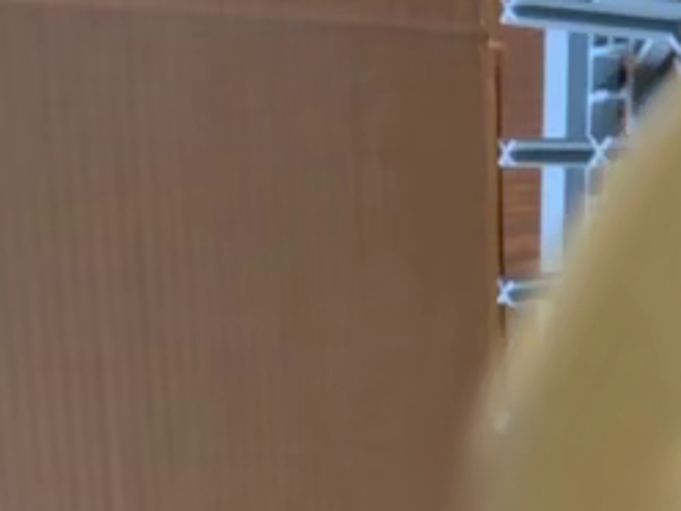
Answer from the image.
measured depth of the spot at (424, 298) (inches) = 19.5
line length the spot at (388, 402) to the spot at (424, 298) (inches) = 2.4
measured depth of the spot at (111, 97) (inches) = 16.8
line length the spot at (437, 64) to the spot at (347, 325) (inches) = 6.0
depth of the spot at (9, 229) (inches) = 16.1
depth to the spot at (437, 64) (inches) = 19.5
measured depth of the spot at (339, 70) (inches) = 18.6
